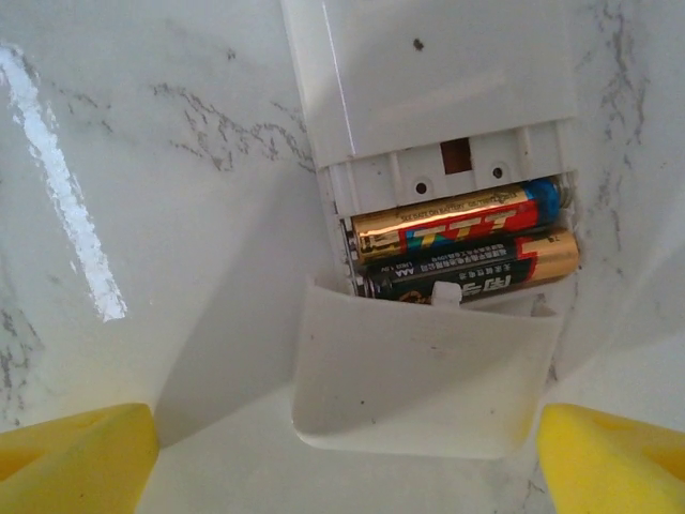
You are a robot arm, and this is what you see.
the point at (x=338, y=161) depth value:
78 mm.
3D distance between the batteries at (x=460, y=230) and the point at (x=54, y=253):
84 mm.
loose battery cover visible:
1.
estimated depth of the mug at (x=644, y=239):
No mug visible.
